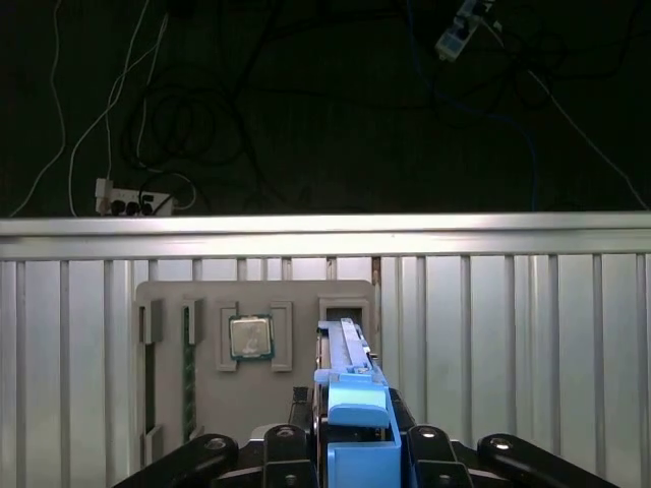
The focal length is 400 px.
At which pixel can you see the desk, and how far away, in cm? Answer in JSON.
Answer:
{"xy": [528, 346], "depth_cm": 35.9}

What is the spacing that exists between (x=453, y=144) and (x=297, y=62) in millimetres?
526

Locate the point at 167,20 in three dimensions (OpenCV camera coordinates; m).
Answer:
(-0.480, -0.693, 1.207)

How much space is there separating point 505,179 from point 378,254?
99.4 cm

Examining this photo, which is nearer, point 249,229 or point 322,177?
point 249,229

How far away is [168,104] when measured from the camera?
1.205m

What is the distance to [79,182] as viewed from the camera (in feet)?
3.955

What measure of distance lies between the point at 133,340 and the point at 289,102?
101.0 centimetres

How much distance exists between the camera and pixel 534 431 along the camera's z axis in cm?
35.8

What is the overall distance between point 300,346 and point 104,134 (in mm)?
1160

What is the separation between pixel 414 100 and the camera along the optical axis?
119.6 centimetres

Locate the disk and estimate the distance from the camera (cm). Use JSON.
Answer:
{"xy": [344, 350], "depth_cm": 18.3}

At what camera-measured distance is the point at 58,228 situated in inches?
14.07

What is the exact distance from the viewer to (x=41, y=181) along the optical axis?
47.52 inches

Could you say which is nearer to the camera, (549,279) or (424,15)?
(549,279)

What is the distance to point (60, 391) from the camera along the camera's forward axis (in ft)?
1.169

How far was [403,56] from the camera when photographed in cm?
119.4

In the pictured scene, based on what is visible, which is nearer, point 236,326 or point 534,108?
point 236,326

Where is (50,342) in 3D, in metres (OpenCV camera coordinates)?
(-0.247, 0.083, 0.357)
